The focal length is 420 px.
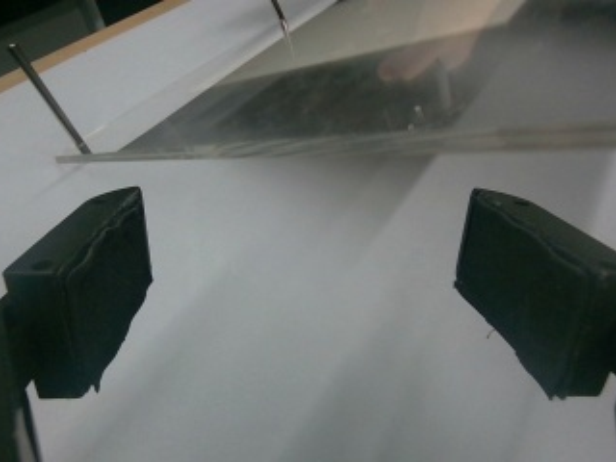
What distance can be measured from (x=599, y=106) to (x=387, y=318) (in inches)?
7.52

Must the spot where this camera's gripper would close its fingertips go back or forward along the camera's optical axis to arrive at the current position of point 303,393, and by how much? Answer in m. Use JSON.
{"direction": "forward", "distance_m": 0.035}

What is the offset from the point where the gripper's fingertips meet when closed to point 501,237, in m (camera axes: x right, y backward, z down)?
(0.044, 0.016, 0.006)

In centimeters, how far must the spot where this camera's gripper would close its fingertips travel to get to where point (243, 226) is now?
10.0

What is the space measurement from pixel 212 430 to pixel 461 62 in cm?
28.3

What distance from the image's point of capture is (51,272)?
6.5cm

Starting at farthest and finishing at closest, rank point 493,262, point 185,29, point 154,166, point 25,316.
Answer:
point 185,29, point 154,166, point 493,262, point 25,316

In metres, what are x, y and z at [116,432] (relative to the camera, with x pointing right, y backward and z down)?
(-0.065, -0.137, 0.068)

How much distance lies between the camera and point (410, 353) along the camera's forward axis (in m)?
0.151

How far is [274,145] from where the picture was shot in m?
0.245

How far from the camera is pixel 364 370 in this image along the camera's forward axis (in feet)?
0.483

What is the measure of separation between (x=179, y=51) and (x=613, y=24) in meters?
0.344

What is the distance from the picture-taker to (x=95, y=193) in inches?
9.06

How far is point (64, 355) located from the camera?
0.070m

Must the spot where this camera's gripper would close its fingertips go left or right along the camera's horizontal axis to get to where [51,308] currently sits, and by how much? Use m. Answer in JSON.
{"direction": "left", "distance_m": 0.040}

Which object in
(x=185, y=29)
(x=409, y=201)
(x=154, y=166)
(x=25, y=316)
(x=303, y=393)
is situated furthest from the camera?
(x=185, y=29)

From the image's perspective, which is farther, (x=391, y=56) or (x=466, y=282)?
(x=391, y=56)

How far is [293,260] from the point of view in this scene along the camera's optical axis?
185mm

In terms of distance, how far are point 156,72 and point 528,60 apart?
11.09 inches

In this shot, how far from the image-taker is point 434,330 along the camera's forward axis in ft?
0.514

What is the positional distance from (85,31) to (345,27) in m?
1.755

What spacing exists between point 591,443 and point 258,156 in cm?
19.2

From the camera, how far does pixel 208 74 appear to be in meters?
0.328

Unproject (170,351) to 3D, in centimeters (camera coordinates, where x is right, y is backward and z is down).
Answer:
(-5.3, -15.7, 4.6)

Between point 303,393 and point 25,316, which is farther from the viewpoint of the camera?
point 303,393

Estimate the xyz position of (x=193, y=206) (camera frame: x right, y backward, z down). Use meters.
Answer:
(-0.060, -0.216, -0.013)

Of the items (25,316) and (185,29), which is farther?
(185,29)
